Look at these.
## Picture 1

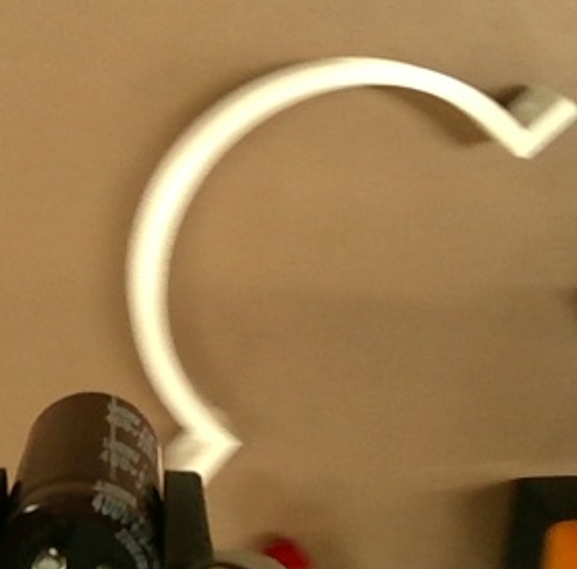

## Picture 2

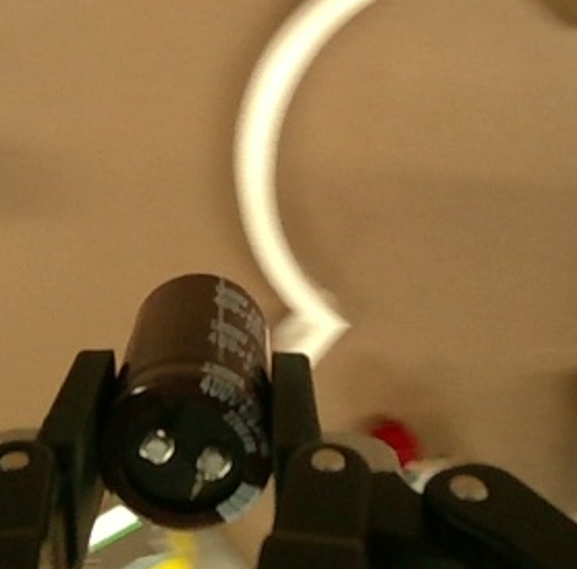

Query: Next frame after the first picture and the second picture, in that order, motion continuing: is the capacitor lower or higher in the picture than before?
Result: higher
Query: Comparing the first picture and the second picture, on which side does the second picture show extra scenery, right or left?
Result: left
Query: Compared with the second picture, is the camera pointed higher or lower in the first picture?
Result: higher
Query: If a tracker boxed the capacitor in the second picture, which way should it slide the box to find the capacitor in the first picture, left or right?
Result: left
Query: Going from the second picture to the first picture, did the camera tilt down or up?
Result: up
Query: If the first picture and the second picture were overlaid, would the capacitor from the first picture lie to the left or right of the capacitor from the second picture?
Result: left
